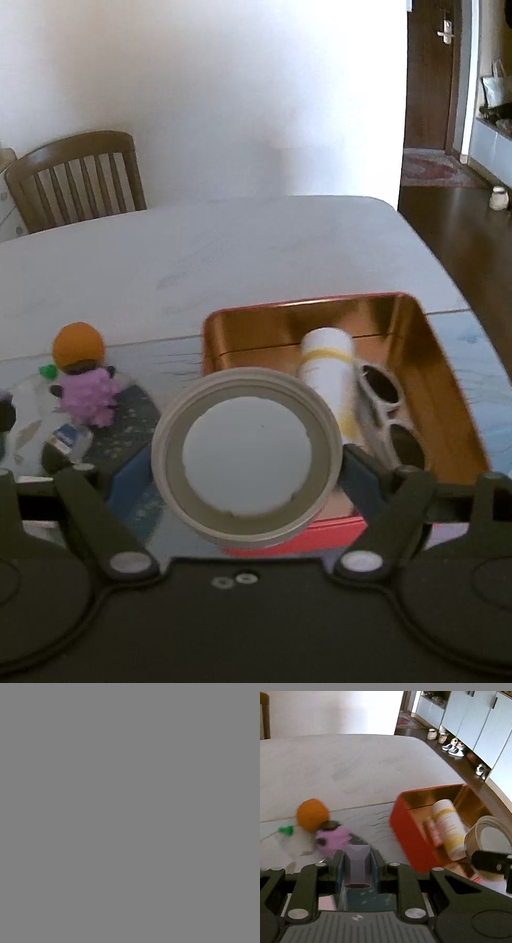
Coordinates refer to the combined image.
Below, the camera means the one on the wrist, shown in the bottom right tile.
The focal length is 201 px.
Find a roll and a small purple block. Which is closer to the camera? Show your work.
Roll: pixel (490, 840), depth ≈ 17.8 cm
Small purple block: pixel (358, 864), depth ≈ 12.9 cm
Compare the depths: 12.9 < 17.8
Answer: small purple block
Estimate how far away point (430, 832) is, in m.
0.332
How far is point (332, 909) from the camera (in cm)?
23.1
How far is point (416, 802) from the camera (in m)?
0.362
